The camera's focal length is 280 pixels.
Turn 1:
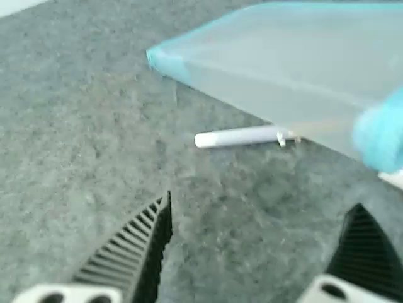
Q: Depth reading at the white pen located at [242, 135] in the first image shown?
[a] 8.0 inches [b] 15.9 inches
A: a
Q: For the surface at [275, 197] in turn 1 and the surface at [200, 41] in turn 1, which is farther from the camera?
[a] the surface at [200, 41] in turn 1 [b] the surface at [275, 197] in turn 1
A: a
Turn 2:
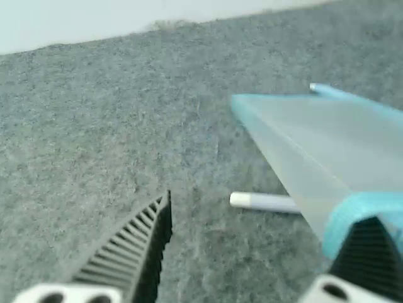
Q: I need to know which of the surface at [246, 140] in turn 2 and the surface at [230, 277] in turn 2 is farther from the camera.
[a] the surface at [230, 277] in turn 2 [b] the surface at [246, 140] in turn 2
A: b
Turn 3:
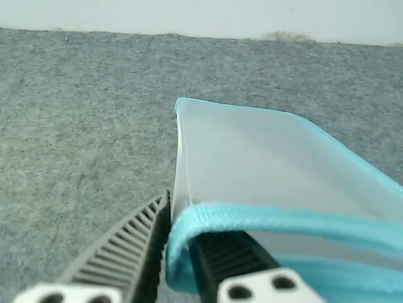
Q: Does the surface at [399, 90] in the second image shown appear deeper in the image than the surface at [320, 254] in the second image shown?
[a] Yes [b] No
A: a
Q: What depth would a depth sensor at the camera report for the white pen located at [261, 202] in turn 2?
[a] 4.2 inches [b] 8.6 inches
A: b
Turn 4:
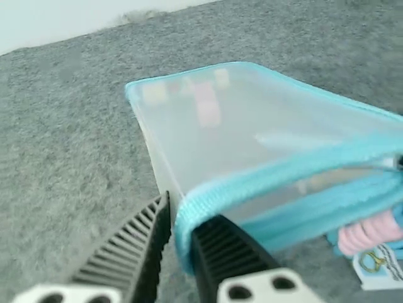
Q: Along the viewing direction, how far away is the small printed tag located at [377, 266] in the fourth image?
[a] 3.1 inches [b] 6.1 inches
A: b
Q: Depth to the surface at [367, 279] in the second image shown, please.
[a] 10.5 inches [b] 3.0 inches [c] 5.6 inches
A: b
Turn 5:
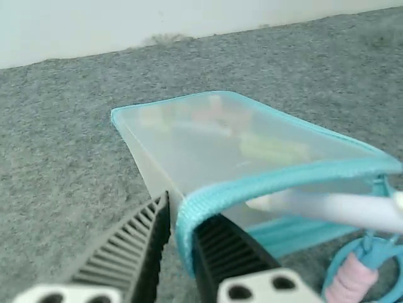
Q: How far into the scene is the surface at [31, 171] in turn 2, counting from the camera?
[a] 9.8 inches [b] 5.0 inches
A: a
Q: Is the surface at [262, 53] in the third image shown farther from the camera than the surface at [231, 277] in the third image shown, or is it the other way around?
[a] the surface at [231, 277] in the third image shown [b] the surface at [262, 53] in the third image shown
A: b
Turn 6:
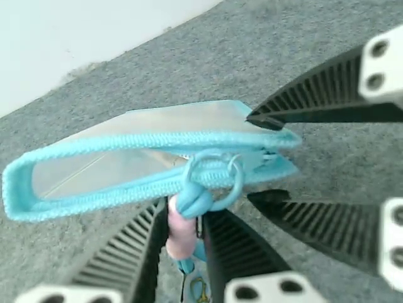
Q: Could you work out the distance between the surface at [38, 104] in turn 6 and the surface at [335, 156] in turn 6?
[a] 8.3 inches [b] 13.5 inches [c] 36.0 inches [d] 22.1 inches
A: b
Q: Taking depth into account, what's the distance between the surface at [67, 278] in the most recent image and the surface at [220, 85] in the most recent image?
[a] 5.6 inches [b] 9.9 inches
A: b
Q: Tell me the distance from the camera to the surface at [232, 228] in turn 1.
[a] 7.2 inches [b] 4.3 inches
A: a
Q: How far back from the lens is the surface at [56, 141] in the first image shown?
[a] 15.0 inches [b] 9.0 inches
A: b
